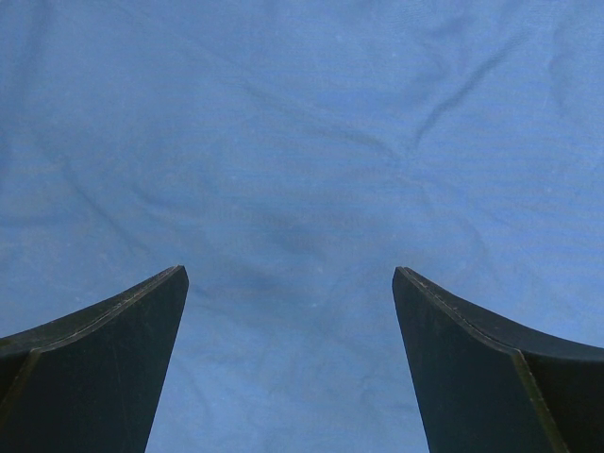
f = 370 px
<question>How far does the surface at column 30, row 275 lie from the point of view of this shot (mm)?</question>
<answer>249 millimetres</answer>
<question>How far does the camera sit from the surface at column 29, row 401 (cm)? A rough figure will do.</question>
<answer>7 centimetres</answer>
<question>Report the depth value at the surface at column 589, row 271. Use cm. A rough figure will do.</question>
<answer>23 centimetres</answer>
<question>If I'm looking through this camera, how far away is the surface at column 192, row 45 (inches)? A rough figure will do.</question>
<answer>9 inches</answer>
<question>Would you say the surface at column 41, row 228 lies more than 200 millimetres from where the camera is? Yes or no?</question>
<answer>Yes</answer>
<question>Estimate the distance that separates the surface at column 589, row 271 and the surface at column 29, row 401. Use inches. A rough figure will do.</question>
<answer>11 inches</answer>
